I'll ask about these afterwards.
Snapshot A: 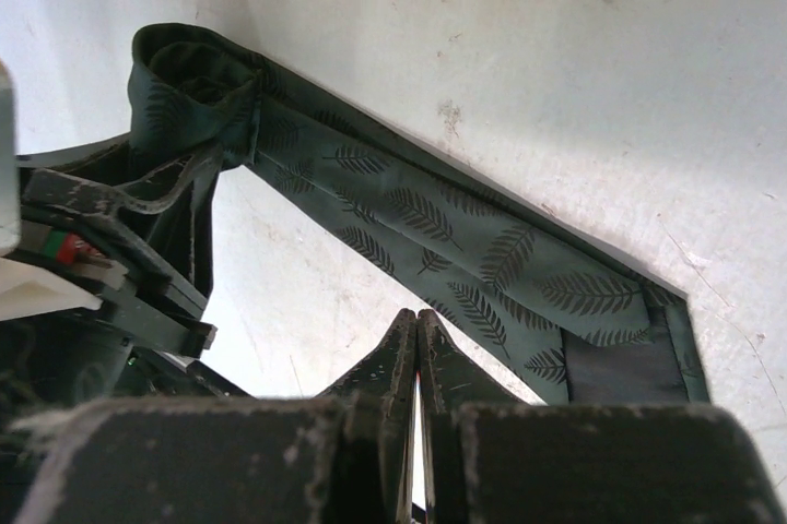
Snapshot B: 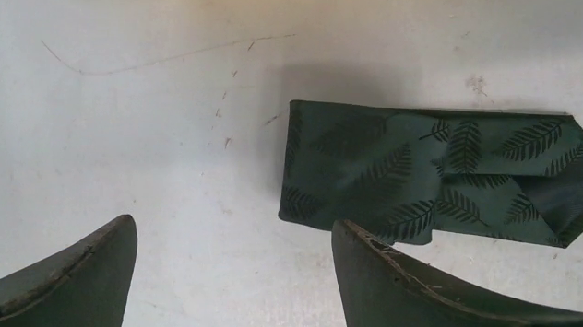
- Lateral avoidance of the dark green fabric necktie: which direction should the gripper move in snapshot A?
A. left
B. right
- A
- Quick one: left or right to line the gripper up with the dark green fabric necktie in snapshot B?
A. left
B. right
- B
